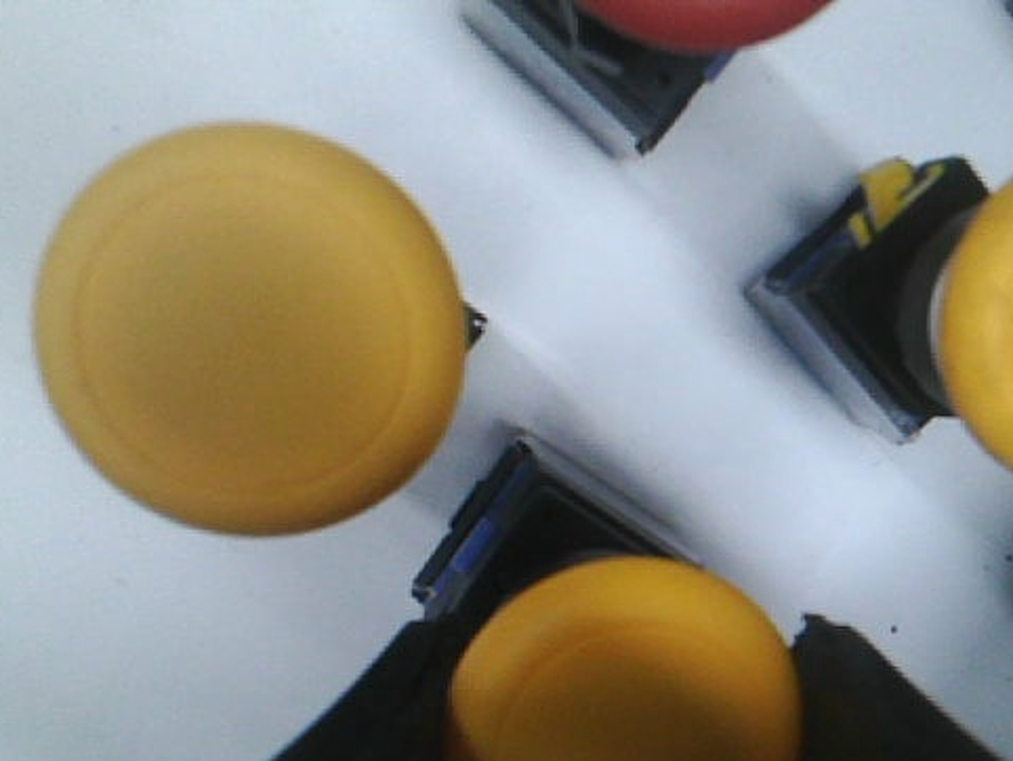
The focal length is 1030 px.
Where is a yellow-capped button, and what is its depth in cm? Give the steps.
Position in the image: (253, 314)
Edges: (36, 328), (463, 328)
Apparent size = 463 - 36 = 427 px
Actual size ~ 3.7 cm
Depth = focal length * actual size / apparent size = 1030 * 3.7 / 427 = 8.9 cm
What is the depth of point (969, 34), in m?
0.177
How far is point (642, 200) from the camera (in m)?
0.173
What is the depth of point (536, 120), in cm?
16.8
